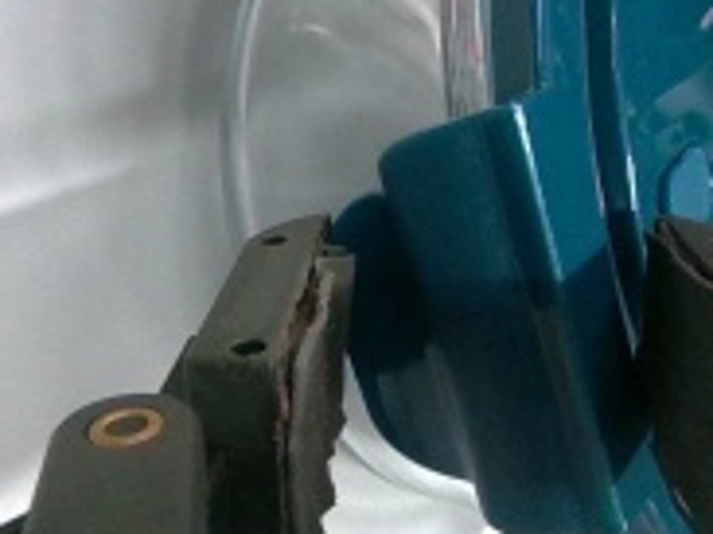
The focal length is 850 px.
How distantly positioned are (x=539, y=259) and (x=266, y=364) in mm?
33

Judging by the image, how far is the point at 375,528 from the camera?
0.166 meters

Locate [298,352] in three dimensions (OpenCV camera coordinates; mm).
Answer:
(-5, 8, 80)

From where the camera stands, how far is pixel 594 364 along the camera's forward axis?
0.093 metres

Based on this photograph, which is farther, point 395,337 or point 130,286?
point 130,286

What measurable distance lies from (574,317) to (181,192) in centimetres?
8.4

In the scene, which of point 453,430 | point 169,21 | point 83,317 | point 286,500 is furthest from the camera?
point 169,21

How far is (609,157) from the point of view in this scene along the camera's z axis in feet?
0.341

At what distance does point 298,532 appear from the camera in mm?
77

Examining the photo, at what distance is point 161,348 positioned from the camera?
5.60 inches

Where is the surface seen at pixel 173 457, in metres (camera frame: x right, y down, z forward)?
(-0.014, 0.015, 0.066)

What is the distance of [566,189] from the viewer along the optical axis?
0.301 ft

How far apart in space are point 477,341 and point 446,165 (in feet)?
0.066

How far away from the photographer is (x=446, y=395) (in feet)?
0.339

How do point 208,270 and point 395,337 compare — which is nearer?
point 395,337

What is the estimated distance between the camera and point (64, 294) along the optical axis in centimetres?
13.3

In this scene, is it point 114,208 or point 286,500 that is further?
point 114,208

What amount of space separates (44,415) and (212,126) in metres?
0.063

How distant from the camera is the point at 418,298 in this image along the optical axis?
10.3 centimetres

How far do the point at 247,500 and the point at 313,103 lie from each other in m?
0.106

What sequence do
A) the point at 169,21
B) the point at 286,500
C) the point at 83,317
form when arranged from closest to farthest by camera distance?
the point at 286,500, the point at 83,317, the point at 169,21

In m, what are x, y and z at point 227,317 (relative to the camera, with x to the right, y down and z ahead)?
(-0.012, 0.005, 0.083)
